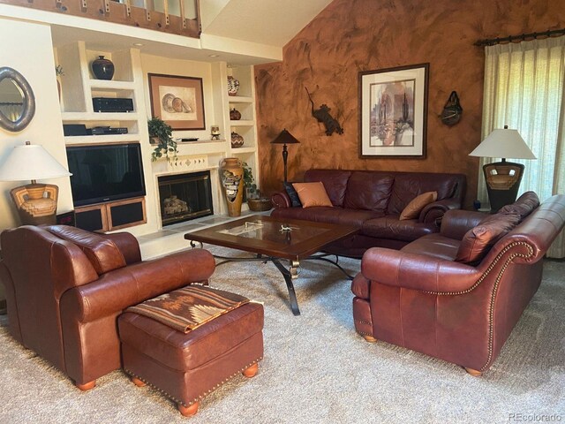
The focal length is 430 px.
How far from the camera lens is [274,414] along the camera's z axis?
211 cm

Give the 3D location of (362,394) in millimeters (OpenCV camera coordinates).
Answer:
(417, 951, 2254)

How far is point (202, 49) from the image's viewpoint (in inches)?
204

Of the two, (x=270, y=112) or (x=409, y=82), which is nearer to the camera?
(x=409, y=82)

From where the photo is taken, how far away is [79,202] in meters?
4.81

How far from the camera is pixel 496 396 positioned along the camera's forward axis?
2.19 meters

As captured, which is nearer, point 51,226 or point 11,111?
point 51,226

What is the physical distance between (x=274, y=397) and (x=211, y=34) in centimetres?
436

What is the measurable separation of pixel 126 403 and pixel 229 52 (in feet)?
14.5

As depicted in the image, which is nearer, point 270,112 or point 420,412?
point 420,412

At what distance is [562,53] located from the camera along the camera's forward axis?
407cm

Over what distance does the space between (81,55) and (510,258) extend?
4.49 metres

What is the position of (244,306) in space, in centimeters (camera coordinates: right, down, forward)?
(-20, 52, 235)

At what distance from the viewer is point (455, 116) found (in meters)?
4.79

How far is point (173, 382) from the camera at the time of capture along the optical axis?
2.09 meters

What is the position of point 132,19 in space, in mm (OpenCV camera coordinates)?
(-1529, -1962, 4418)

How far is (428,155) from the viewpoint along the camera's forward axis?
511cm

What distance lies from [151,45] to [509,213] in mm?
4107

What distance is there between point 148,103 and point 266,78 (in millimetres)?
1845

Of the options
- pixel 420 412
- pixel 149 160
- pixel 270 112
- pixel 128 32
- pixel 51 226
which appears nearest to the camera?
pixel 420 412

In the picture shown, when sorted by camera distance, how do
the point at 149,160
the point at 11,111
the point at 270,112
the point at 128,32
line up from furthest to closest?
1. the point at 270,112
2. the point at 149,160
3. the point at 128,32
4. the point at 11,111

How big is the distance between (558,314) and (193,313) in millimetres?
2596

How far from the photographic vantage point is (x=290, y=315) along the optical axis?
321 centimetres
